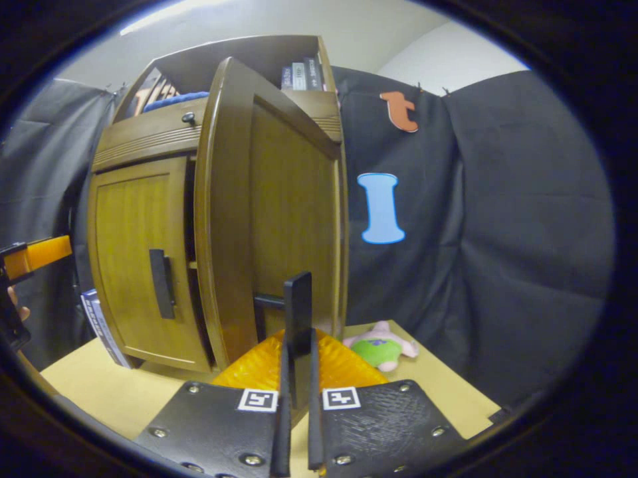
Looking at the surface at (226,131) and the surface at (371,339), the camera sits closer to the surface at (226,131).
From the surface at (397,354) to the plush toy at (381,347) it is 5.4 centimeters.
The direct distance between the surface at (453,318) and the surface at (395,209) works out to 69.3 centimeters.
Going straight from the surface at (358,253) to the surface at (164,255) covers 64.3 centimeters.
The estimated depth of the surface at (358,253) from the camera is 79.2 centimeters.
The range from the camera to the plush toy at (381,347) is 48.1 centimeters.
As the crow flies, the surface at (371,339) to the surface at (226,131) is 60.4 centimeters.
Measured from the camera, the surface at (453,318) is 85.6 centimeters away.
